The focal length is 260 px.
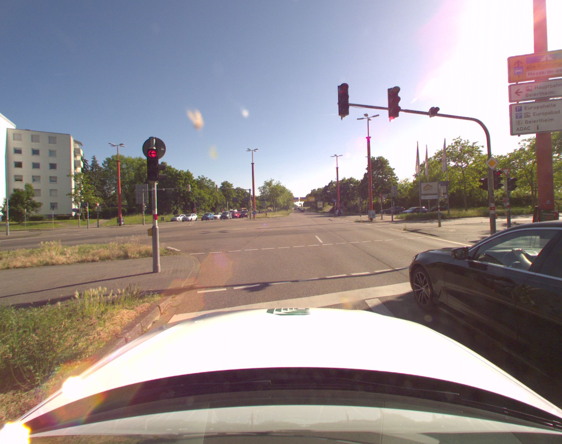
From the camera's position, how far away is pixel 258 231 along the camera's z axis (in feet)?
62.7

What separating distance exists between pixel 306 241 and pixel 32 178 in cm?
6744

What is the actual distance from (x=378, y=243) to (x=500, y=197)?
85466 millimetres

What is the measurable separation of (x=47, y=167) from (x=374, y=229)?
67747mm

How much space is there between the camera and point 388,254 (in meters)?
8.83

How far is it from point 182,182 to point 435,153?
174ft

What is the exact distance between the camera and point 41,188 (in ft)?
180

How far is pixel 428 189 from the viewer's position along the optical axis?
33780mm

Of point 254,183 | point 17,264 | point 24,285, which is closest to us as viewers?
point 24,285

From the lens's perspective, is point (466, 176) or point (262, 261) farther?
point (466, 176)

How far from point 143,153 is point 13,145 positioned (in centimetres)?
6900

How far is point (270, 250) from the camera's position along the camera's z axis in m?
10.3

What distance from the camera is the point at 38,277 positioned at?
6837 mm

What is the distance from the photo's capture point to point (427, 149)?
3589cm

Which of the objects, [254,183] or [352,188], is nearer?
[254,183]

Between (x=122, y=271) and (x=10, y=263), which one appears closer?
(x=122, y=271)

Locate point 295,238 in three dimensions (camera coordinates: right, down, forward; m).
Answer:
(0.82, 0.86, 14.10)

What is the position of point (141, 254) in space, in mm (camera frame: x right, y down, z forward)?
(-5029, 1160, 9658)

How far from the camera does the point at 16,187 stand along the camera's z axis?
53108mm

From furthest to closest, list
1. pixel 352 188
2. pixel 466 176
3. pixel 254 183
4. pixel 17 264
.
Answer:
pixel 352 188
pixel 254 183
pixel 466 176
pixel 17 264

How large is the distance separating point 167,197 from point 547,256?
239ft

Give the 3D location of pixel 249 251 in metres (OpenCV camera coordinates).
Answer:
(-1.18, 1.11, 10.05)

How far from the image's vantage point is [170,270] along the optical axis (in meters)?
7.13
